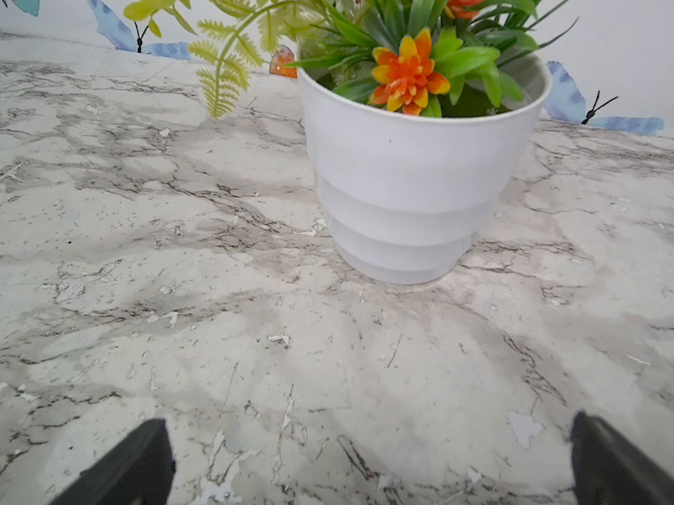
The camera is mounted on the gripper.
> What's the z-distance of the spot at pixel (376,426) from the camera in mm?
200mm
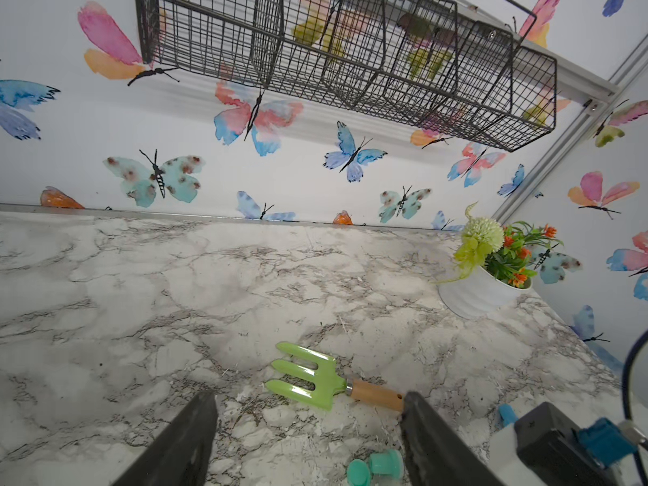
> What's the z-distance of the spot at pixel (199,269) from the camera in mm?
424mm
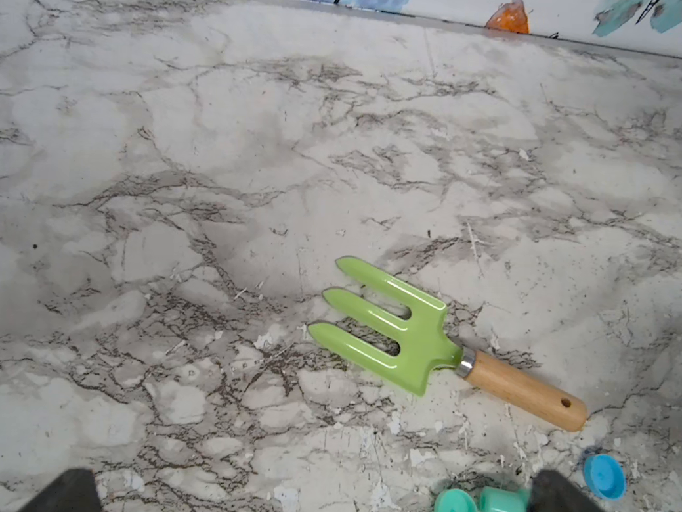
> What's the z-distance of the spot at pixel (90,463) from the camera in mm?
246mm
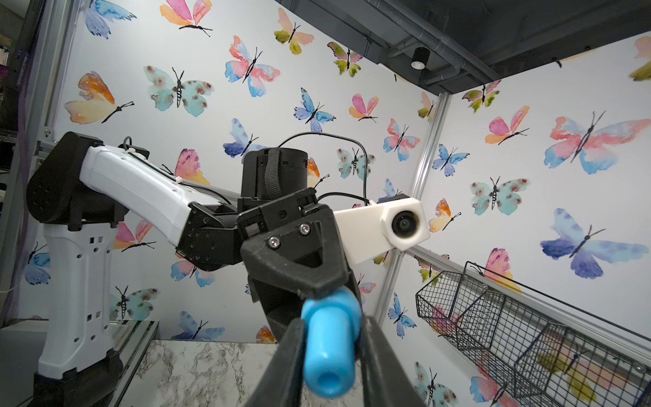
> What's the z-distance of the spot at pixel (467,139) from the camera in mm?
738mm
